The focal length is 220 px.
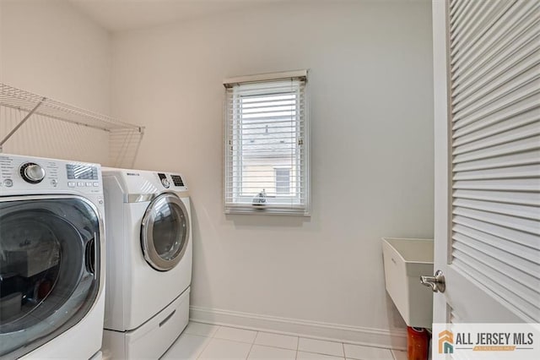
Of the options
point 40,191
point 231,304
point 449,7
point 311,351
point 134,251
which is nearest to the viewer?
point 449,7

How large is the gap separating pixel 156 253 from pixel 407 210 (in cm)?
172

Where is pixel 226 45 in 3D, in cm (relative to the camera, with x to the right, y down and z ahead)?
(-36, -112, 186)

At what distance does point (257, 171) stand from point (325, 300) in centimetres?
110

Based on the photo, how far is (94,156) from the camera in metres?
1.95

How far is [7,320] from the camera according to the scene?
79 cm

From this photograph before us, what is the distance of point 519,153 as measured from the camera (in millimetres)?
466

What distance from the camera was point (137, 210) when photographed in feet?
4.25

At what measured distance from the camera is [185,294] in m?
1.75

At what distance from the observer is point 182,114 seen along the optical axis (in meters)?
1.94

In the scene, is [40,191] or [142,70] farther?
[142,70]

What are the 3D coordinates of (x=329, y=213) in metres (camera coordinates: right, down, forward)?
(0.45, 0.25, 1.68)

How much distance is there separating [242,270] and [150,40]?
2180 mm

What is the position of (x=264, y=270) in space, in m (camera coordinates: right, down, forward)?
(-0.04, 0.71, 1.77)

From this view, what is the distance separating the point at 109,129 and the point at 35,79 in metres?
0.61

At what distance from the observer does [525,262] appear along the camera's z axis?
447 mm

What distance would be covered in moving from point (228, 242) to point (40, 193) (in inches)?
47.8

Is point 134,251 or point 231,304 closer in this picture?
point 134,251

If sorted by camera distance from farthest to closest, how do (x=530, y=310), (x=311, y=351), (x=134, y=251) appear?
(x=311, y=351) → (x=134, y=251) → (x=530, y=310)

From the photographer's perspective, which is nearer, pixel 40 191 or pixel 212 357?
pixel 40 191

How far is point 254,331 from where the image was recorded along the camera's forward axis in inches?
69.2

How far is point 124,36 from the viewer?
2072 mm

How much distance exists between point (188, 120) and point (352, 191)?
1468 millimetres
